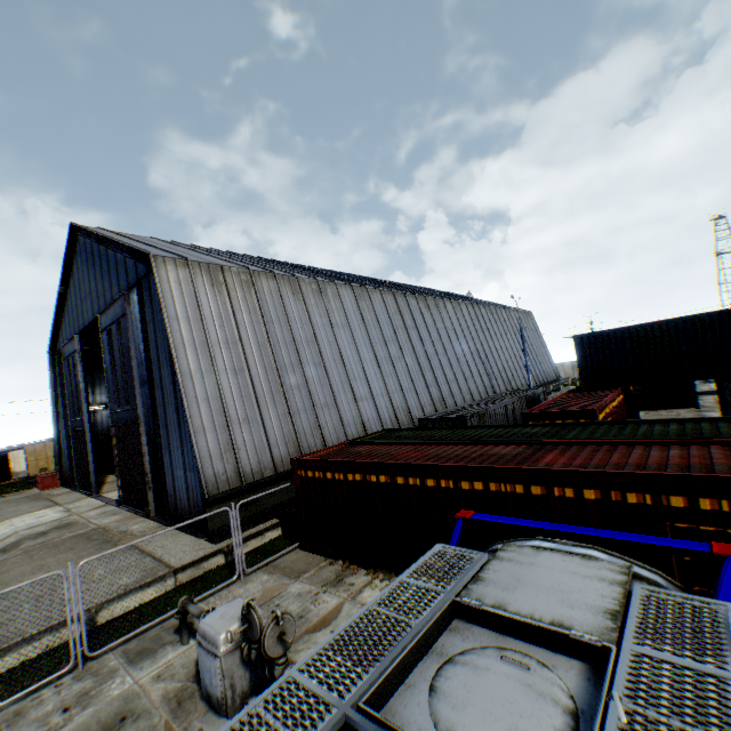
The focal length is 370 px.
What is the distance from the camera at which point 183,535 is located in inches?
538

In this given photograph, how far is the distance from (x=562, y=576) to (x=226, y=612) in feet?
19.2

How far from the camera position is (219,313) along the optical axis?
15.7 meters

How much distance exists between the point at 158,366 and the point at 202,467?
541 cm

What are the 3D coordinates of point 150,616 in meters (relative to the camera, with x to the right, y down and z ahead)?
(-5.19, 6.04, 8.81)

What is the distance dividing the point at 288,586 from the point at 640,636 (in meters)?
9.17

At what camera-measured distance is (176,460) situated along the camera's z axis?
1490 centimetres

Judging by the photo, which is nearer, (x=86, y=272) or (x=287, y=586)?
(x=287, y=586)

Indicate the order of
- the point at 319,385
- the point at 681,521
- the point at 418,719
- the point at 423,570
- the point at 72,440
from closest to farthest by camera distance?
1. the point at 418,719
2. the point at 423,570
3. the point at 681,521
4. the point at 319,385
5. the point at 72,440

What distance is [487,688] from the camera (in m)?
2.62

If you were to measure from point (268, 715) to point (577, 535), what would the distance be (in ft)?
12.0

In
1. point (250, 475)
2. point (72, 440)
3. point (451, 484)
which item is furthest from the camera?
point (72, 440)

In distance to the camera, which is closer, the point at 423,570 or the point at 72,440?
the point at 423,570

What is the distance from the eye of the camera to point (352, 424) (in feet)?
61.6

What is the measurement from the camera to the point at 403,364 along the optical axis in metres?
24.0

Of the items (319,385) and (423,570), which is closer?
(423,570)

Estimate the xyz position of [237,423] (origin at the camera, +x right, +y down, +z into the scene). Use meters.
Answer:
(-5.06, 2.27, 14.41)

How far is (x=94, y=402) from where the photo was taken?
105ft

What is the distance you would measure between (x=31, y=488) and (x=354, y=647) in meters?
45.0

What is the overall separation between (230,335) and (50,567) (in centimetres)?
1006

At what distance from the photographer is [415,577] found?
3.94 meters

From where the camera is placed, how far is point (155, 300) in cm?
1527

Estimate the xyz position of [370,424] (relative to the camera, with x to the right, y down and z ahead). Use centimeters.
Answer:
(28, 317, 1972)
